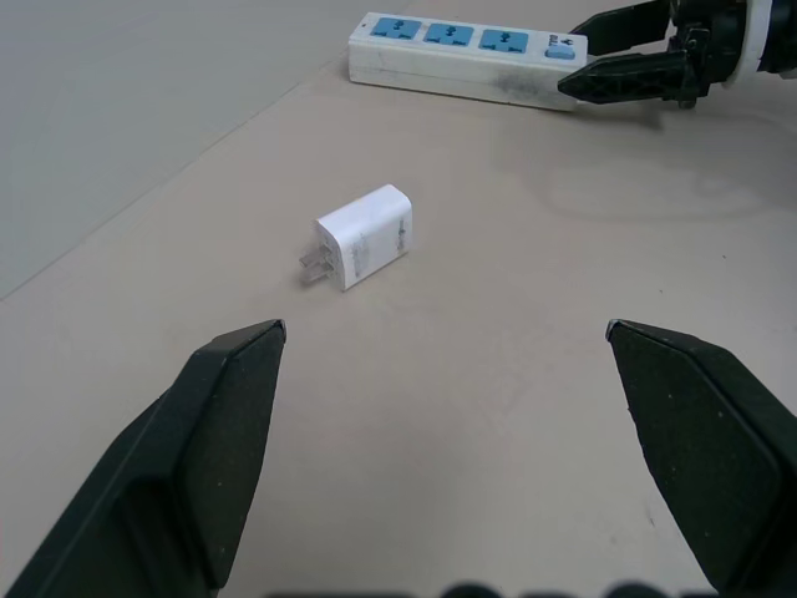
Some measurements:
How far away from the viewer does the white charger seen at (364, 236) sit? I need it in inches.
9.1 in
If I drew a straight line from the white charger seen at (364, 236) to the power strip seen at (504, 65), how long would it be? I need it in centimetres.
19.1 cm
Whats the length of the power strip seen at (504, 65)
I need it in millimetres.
157 mm
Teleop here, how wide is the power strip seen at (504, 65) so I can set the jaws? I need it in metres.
0.055 m
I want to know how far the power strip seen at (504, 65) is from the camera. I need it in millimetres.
336 mm
